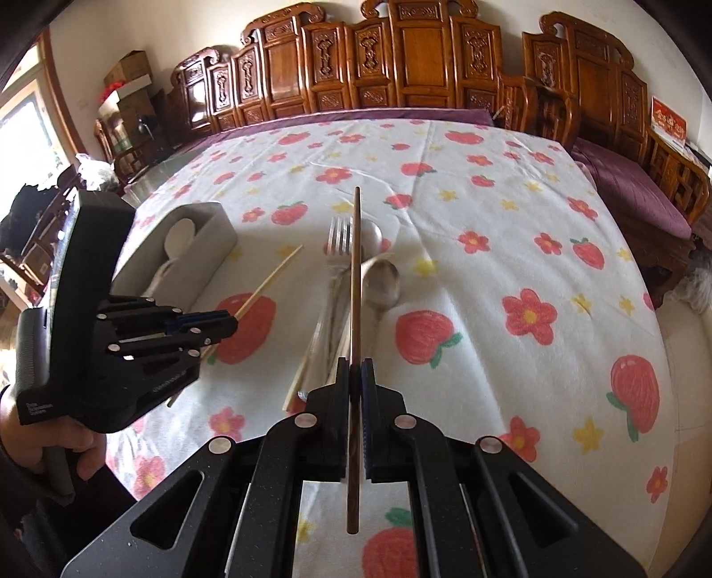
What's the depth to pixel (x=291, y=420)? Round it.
about 8cm

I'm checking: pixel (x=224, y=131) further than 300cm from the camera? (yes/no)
no

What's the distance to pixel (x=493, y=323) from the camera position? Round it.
about 20cm

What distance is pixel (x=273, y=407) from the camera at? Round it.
about 19cm

